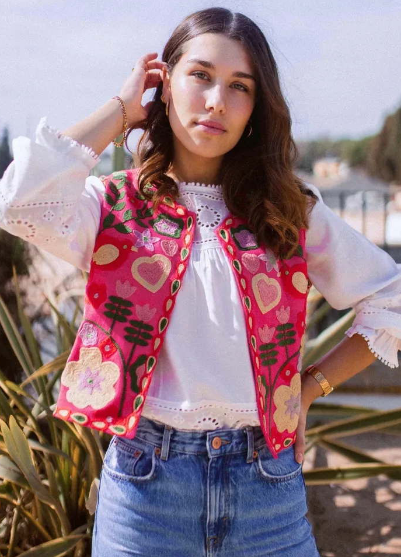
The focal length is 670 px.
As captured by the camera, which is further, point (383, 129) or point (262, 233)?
point (383, 129)

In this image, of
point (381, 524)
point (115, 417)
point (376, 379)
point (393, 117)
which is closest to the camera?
point (115, 417)

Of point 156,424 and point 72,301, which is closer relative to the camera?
point 156,424

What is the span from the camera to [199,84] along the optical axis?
1366 mm

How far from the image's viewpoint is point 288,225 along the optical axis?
4.49 ft

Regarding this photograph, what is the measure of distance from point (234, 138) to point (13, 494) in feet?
4.62

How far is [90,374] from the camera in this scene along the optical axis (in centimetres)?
131

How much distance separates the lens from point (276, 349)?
135cm

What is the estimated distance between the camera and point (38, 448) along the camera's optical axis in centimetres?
186

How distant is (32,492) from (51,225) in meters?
1.08

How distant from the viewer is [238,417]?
1266 mm

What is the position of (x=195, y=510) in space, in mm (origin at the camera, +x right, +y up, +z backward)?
(-9, -430, -1236)

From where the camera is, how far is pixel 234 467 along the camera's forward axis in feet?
4.12

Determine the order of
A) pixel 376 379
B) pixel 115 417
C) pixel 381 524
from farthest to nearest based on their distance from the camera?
pixel 376 379 → pixel 381 524 → pixel 115 417

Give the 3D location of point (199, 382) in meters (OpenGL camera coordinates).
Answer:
(0.00, -0.19, -1.24)

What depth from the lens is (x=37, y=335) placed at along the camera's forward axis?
120 inches

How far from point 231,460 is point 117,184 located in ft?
1.99

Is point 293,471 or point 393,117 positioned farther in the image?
point 393,117

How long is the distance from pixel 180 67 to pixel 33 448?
4.10 feet

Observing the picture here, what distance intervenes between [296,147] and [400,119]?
581 inches

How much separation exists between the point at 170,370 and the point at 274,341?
0.72 feet

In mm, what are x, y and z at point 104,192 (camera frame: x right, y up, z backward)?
(-199, 180, -1391)

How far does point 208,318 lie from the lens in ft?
4.27
